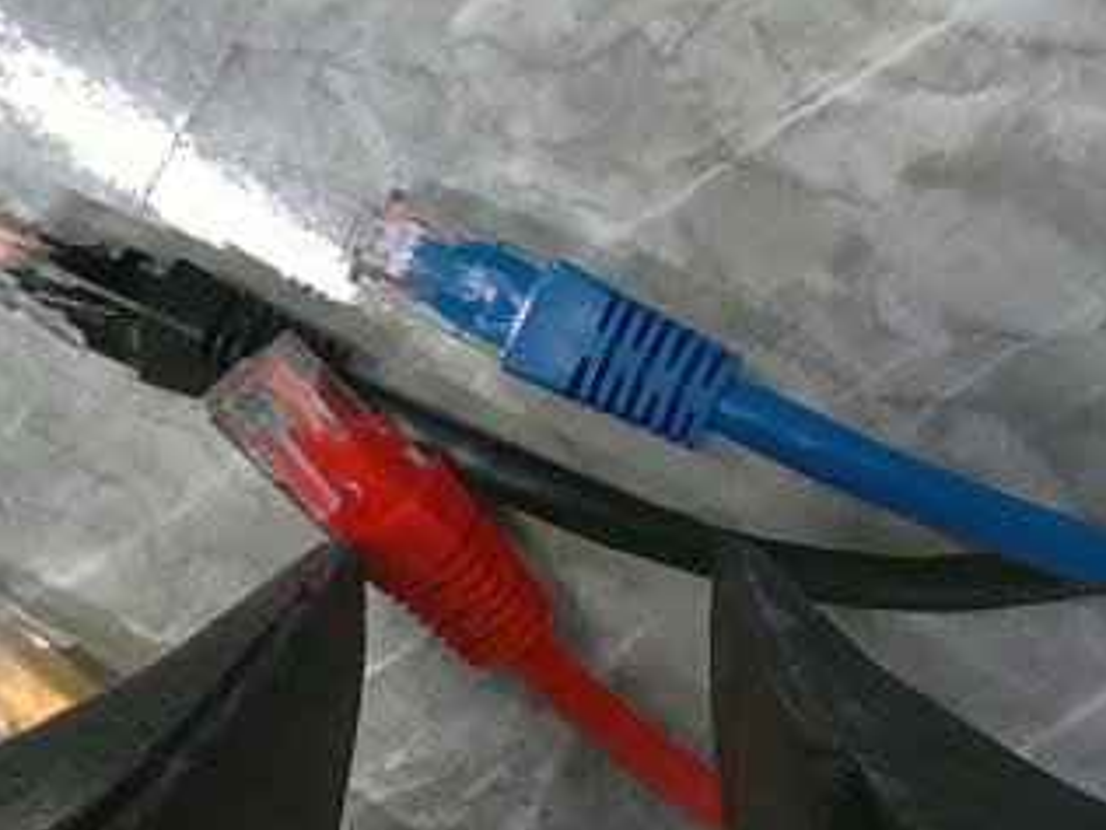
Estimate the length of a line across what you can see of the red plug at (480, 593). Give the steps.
Physical size ≈ 1.2 cm
Opposite edges: (439, 635), (515, 558)
Size in the image = sqrt((515 - 439)^2 + (635 - 558)^2) = 108 px
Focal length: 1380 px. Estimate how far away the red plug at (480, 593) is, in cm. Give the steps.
Distance from the camera = focal length * physical size / size in the image = 1380 * 1.2 / 108 = 15.3 cm
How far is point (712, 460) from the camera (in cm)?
15.9
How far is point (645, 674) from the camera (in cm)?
16.6
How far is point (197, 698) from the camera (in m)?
0.099
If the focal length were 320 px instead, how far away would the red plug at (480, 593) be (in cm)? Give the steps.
Distance from the camera = focal length * physical size / size in the image = 320 * 1.2 / 108 = 3.6 cm
